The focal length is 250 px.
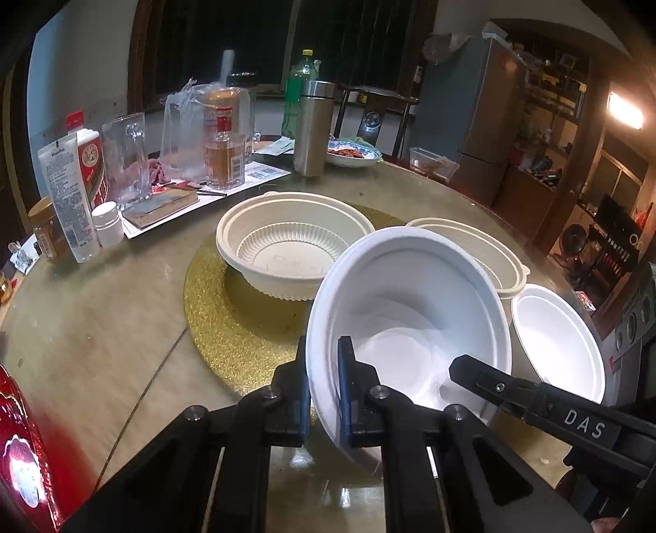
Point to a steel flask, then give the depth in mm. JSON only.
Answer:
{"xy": [314, 127], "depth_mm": 396}

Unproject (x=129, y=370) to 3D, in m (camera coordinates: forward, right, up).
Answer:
(0.162, -0.173, -0.082)

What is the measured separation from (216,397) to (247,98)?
445 mm

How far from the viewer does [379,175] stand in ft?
1.931

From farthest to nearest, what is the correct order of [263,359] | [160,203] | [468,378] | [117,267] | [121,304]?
[160,203], [117,267], [121,304], [263,359], [468,378]

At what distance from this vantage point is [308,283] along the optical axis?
17.3cm

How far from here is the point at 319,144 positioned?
1.386 feet

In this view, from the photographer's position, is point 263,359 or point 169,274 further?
point 169,274

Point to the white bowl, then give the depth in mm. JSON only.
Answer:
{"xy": [410, 328], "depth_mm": 154}

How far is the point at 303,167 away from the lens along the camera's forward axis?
1.465 ft

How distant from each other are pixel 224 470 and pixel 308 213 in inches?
10.26

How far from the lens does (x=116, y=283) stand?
22.7 cm

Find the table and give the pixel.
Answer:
(102, 328)

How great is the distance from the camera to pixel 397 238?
12.6 cm

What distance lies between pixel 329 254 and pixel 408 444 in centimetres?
22.9

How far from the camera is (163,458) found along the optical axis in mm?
46

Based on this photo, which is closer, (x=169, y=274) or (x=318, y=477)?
(x=318, y=477)

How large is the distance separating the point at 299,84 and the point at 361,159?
1.169 ft

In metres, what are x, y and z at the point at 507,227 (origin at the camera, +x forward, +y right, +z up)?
(0.534, 0.485, 0.133)

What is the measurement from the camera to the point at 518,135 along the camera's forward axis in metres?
1.201

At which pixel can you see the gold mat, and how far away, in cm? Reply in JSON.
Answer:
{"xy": [230, 328], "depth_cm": 19.5}
